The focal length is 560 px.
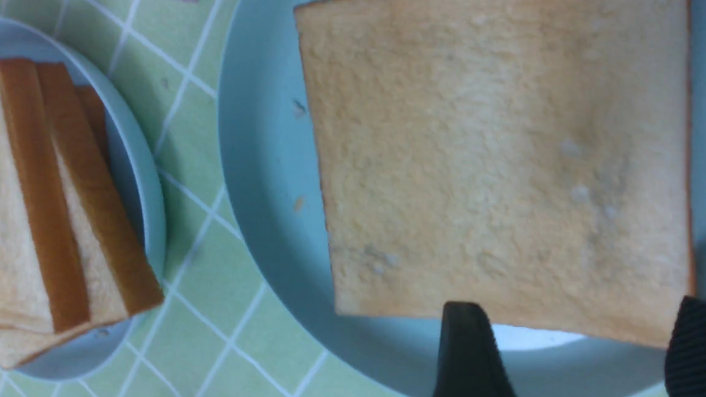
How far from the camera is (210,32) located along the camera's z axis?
9.18 inches

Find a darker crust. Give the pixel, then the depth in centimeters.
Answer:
[690, 260], 13.9 centimeters

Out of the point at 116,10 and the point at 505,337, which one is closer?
the point at 505,337

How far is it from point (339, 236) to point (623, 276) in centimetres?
8.9

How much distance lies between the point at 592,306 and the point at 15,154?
0.702 ft

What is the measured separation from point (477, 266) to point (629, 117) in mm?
59

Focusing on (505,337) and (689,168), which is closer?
(689,168)

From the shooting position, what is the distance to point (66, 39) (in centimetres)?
27.2

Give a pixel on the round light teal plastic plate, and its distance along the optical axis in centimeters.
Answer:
[273, 210], 22.0 centimeters

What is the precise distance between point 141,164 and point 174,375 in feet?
0.34

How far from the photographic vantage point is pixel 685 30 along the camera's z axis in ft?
0.44

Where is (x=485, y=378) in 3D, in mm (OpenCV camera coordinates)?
(21, 29, 88)

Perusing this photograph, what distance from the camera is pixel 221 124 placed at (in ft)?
0.69

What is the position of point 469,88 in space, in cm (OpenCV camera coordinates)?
(3.4, -3.2, 16.2)

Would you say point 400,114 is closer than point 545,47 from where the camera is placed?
No

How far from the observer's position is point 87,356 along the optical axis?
284 millimetres

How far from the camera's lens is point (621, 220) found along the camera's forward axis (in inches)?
5.74

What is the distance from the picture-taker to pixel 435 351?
0.20m

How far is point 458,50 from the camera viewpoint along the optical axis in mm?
162
